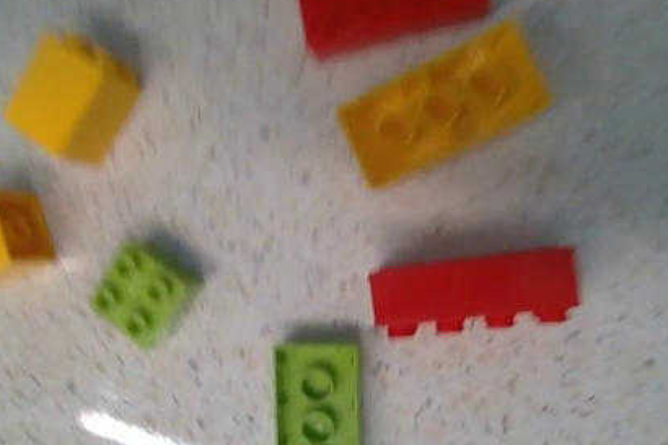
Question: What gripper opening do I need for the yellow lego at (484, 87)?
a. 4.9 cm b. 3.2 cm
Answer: b

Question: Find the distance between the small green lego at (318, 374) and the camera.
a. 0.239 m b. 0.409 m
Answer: a

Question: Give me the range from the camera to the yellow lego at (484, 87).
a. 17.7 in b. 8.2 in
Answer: b

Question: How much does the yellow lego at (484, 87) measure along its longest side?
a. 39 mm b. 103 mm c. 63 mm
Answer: c

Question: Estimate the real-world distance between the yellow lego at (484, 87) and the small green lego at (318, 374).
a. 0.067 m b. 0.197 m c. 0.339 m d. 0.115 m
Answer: d

